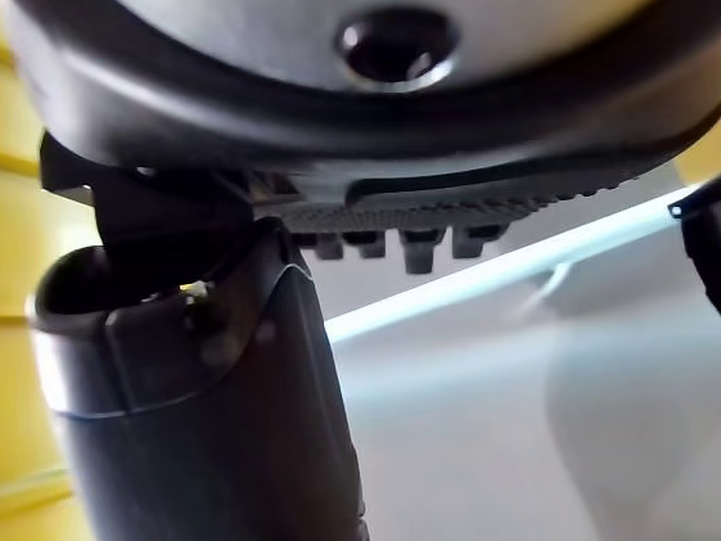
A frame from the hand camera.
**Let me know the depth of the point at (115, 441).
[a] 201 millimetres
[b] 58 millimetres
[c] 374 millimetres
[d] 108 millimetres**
b

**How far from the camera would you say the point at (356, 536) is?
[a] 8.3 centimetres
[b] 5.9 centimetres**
a

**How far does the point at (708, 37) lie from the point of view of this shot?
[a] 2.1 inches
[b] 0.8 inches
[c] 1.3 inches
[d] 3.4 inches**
a

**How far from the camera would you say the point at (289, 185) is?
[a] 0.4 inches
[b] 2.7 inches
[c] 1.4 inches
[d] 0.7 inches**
b

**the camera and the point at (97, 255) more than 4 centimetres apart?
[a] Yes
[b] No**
a

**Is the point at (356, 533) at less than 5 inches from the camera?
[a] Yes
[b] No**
a

